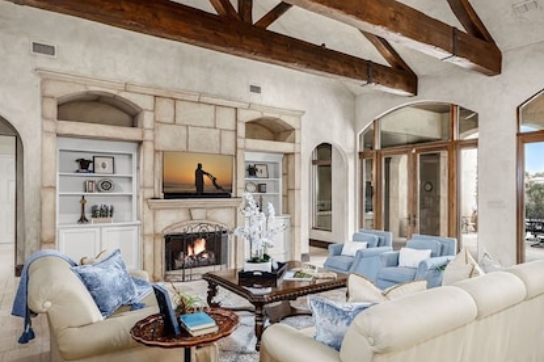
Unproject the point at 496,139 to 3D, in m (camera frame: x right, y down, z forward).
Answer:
(3.56, -0.66, 6.08)

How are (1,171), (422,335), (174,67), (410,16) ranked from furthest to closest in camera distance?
(1,171), (174,67), (410,16), (422,335)

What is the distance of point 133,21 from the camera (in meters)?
4.64

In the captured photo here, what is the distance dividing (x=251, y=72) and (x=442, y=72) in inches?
136

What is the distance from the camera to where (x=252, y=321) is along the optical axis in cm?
433

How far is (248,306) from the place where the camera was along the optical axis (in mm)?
4665

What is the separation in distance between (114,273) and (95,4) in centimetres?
274

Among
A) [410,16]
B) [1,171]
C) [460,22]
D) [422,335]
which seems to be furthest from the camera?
[1,171]

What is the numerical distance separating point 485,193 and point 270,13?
170 inches

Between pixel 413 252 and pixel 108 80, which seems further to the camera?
pixel 108 80

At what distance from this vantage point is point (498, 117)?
19.9 ft

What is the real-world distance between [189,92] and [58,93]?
1843 mm

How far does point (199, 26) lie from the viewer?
16.7ft

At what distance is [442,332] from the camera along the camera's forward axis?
1914 mm

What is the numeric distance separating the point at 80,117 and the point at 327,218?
5622 mm

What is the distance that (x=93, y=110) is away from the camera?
7.09 meters

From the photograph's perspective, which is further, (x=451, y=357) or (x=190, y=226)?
(x=190, y=226)

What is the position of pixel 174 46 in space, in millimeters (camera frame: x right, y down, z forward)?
(-1540, -2187, 6919)

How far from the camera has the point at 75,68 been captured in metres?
6.23

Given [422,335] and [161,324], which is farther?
[161,324]

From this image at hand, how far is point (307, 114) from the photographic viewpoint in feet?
27.2

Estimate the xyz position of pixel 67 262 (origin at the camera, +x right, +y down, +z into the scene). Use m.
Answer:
(-1.51, 0.62, 3.27)

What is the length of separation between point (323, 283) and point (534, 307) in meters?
1.96
